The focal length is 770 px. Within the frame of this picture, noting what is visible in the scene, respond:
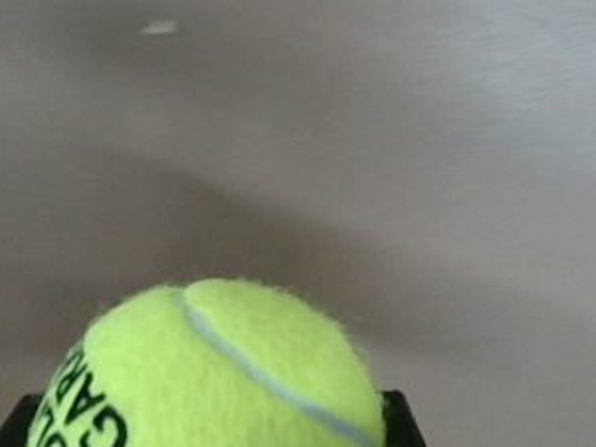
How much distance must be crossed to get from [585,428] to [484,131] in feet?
0.30

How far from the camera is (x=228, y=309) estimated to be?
125mm

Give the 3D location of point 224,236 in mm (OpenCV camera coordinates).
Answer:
(-21, 3, 221)

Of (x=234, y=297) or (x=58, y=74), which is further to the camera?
(x=58, y=74)

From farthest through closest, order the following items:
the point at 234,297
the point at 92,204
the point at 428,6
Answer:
the point at 92,204 > the point at 428,6 > the point at 234,297

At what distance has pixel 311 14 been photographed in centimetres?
20.4

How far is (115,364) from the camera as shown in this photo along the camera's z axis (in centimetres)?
11.8

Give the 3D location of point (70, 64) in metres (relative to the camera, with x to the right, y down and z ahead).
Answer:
(-0.065, -0.045, 0.212)

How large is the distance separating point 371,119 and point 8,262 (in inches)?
4.55

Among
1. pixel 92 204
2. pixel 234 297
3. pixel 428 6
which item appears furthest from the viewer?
pixel 92 204

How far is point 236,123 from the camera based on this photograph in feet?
0.70

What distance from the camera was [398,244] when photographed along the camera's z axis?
0.715 feet

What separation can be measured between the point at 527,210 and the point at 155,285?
0.354 feet

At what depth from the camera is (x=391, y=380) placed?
22.8 centimetres

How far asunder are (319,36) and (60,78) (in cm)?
7.5

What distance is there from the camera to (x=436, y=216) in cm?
21.5

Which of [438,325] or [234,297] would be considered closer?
[234,297]

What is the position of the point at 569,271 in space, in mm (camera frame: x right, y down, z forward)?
(74, 13, 217)

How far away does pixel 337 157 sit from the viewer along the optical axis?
0.699ft

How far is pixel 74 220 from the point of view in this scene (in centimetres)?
22.3

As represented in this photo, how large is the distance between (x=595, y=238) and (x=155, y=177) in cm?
12.3
